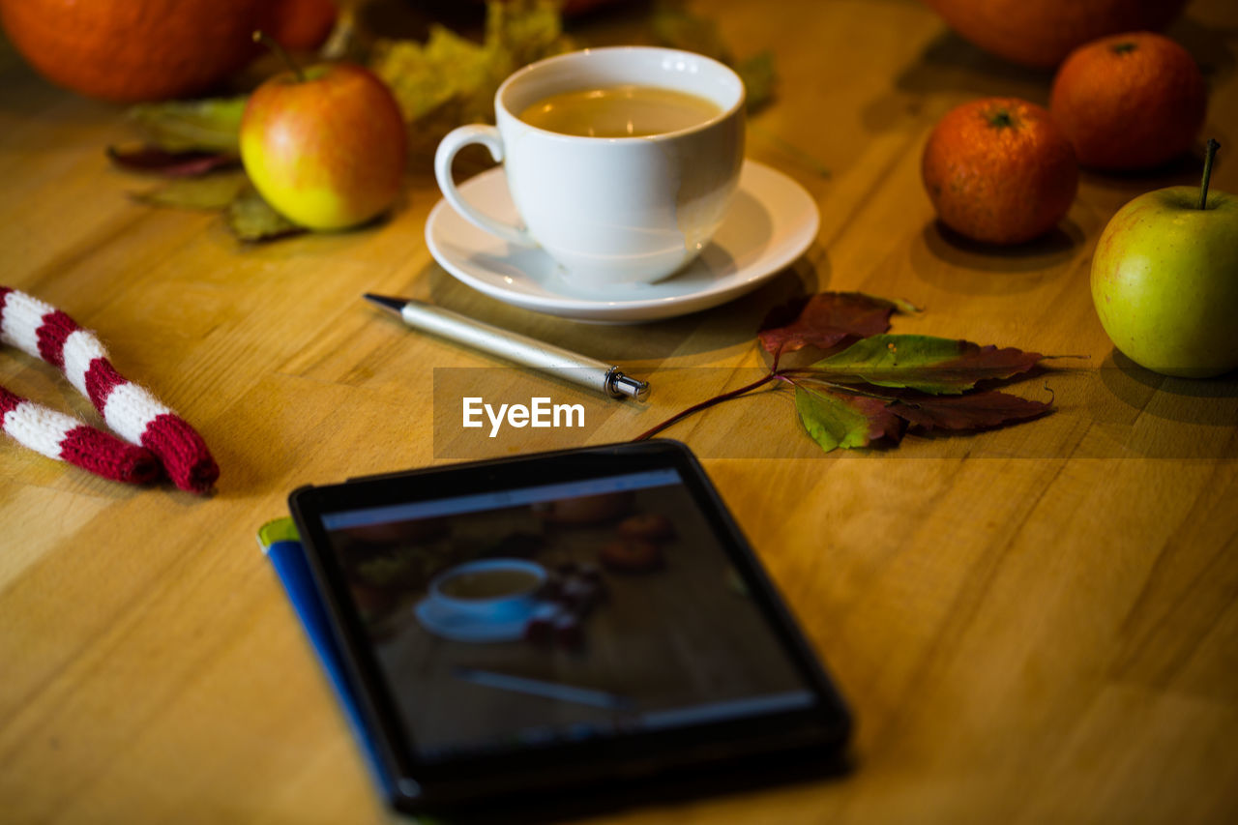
Find the distance between the white coffee cup near x=610, y=175 and the camera. Answer: 22.0 inches
Is the blue tablet case near x=317, y=632 nearer to the point the photo was taken from than the green apple near x=325, y=145? Answer: Yes
How far does the camera sit from the white saucer near x=701, y=286? Answer: 23.7 inches
How much larger is the depth of point x=212, y=513 than that of the tablet near x=557, y=628? Answer: 2.9 inches
What's the distance to the silver pen near x=516, y=347 from the camera position? Answer: 22.9 inches
Please report the distance between the lens and point x=1165, y=1. Answer: 28.2 inches
Could you check if point x=879, y=254 is closer to the camera than 10 inches? Answer: No
Need depth of point x=325, y=683 from the camera. Answer: 18.6 inches
